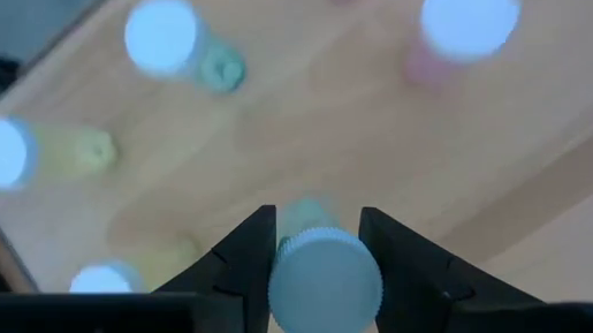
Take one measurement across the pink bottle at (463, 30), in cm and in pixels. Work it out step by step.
True span ≈ 2.5 cm
Edge pixels: (422, 9), (499, 48)
Apparent span = √((499 - 422)² + (48 - 9)²) = 86 px
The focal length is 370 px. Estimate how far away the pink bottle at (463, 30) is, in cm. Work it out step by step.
Distance = focal length · true span / apparent span = 370 · 2.5 / 86 = 10.8 cm
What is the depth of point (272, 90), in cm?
18.2
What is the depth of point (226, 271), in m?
0.07
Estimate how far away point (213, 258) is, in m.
0.07
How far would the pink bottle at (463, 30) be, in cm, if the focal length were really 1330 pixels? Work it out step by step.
Distance = focal length · true span / apparent span = 1330 · 2.5 / 86 = 38.7 cm
